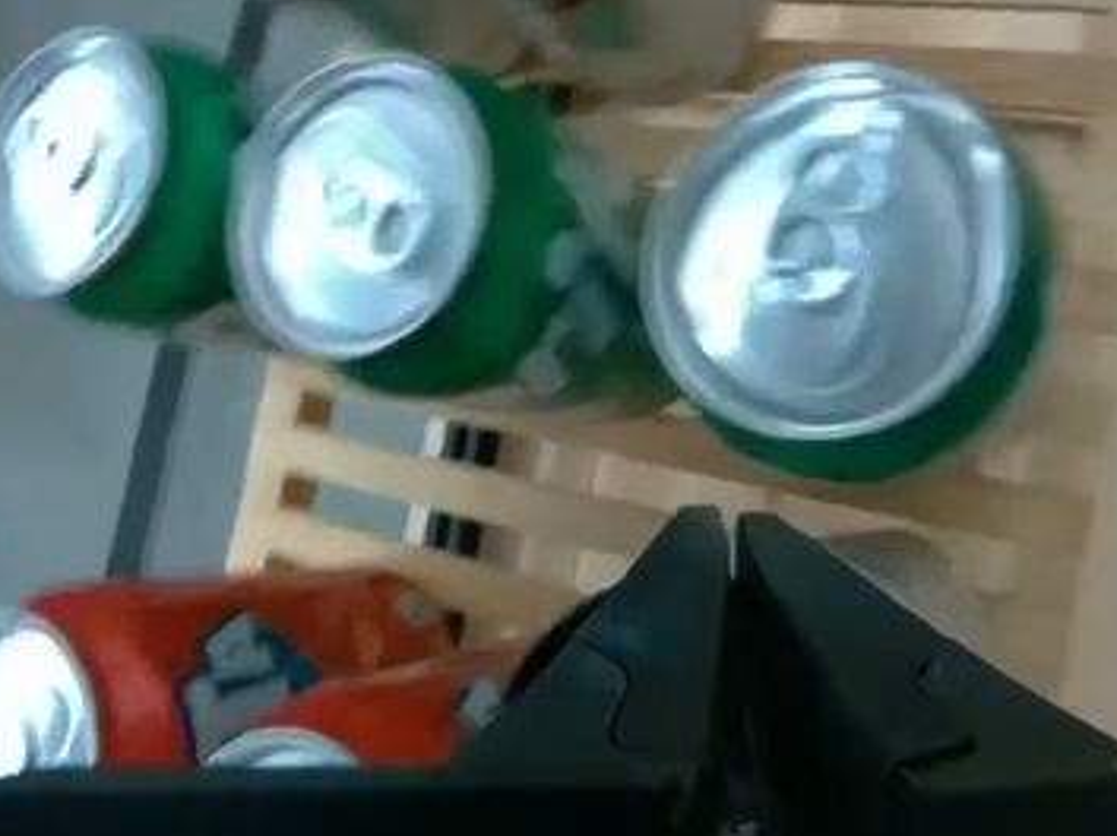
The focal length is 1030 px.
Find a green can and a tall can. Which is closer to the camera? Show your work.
Green can: at (431, 220), depth ≈ 17.2 cm
Tall can: at (115, 676), depth ≈ 19.7 cm
Compare the depths: 17.2 < 19.7
Closer: green can
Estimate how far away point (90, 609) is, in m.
0.208
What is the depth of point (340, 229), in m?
0.179
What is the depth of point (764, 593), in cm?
8.7
